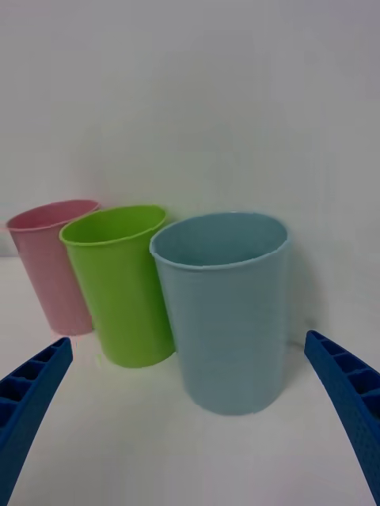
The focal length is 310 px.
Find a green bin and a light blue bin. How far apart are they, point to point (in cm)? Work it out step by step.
Green bin: pixel (112, 262), depth ~ 40.9 cm
Light blue bin: pixel (226, 294), depth ~ 31.5 cm
Difference in the image plane ~ 14.0 cm
Depth difference = 40.9 - 31.5 = 9.4 cm
Straight-line distance = sqrt(difference in the image plane**2 + depth difference**2) = sqrt(14.0**2 + 9.4**2) = 16.9 cm
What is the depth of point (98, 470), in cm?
35.2
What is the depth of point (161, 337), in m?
0.483
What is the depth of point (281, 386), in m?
0.419
